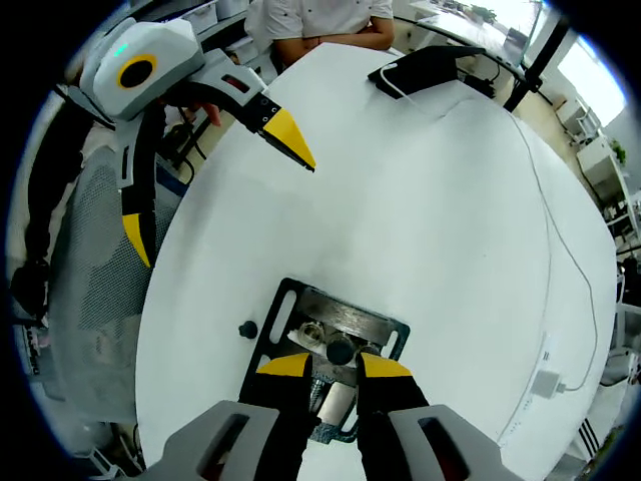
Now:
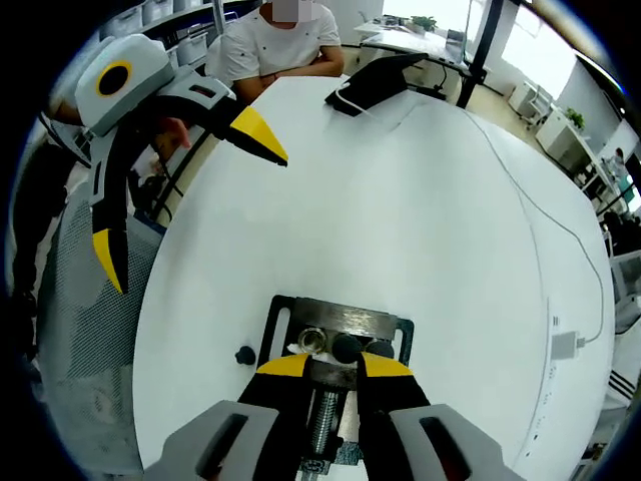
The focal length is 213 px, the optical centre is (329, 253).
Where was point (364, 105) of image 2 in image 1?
[407, 91]
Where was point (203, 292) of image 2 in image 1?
[216, 262]
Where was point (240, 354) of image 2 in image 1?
[244, 327]
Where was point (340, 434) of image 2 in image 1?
[319, 415]
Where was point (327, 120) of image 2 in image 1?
[366, 99]
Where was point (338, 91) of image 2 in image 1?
[382, 71]
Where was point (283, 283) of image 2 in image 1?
[294, 267]
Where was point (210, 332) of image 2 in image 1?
[218, 302]
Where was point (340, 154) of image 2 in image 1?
[373, 139]
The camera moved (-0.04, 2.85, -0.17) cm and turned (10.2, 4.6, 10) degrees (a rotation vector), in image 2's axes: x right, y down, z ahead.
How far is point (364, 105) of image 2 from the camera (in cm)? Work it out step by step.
In image 1: (407, 91)
Lens distortion: too large to triangulate
Depth ≈ 31.3 cm
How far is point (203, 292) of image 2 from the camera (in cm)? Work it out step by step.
In image 1: (216, 262)
Lens distortion: too large to triangulate
Depth ≈ 19.9 cm
